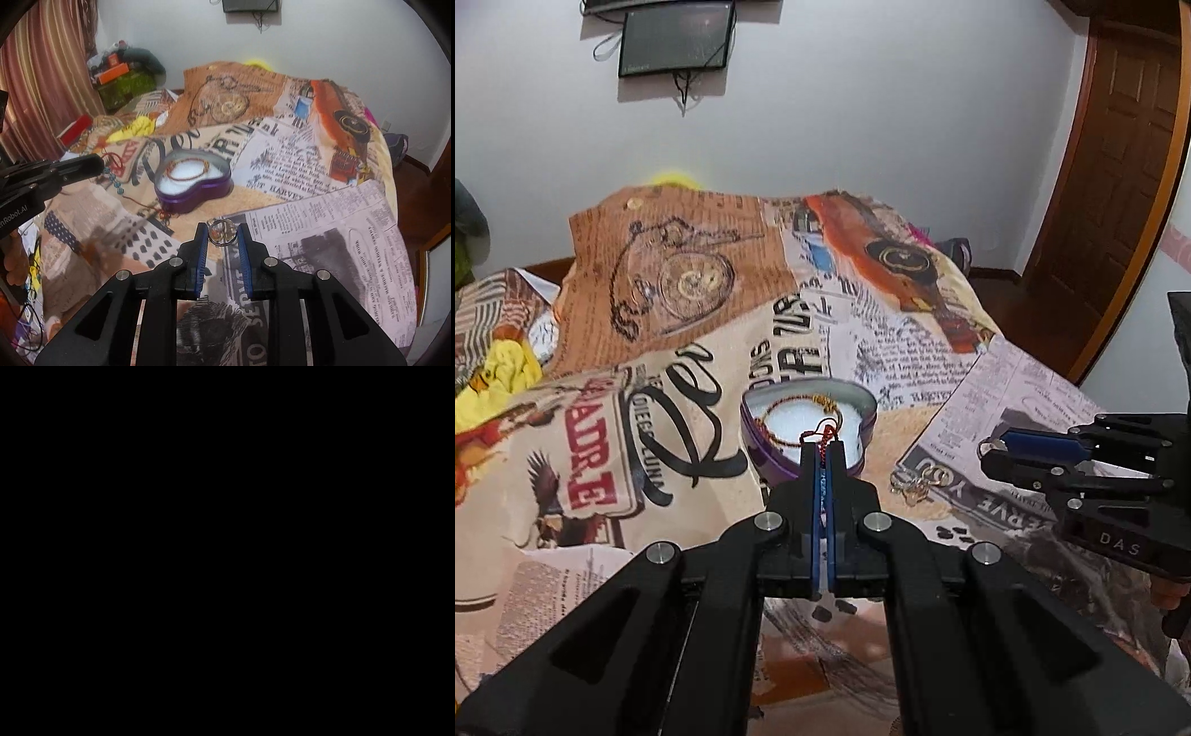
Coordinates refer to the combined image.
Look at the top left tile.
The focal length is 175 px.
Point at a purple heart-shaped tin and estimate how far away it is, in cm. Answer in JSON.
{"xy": [195, 186], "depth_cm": 20.1}
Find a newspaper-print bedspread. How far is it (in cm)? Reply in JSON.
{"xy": [324, 219], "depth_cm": 18.7}
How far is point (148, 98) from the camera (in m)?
0.958
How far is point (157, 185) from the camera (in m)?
0.203
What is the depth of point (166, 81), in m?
1.488
